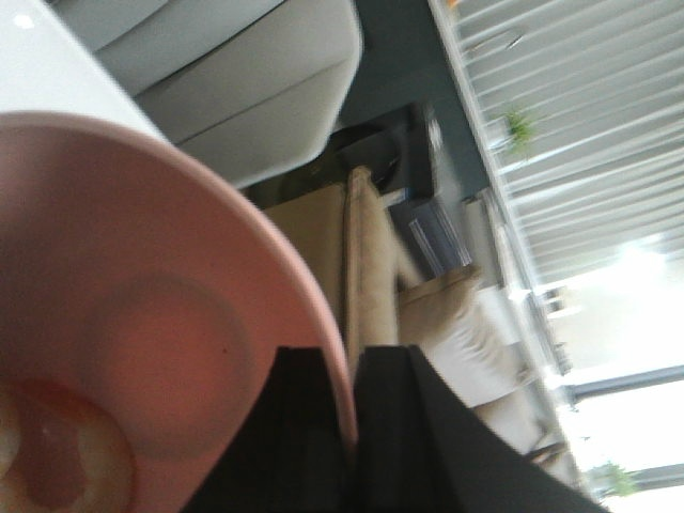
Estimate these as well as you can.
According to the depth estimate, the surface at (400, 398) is nine centimetres from the camera.
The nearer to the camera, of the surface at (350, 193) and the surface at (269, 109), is the surface at (269, 109).
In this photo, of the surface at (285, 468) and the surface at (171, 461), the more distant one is the surface at (171, 461).
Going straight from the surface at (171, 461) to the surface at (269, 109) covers ninety-seven centimetres.
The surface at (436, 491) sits seven centimetres from the camera.
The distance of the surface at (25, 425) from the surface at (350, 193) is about one hundred fifty-two centimetres.
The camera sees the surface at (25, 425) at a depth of sixteen centimetres.
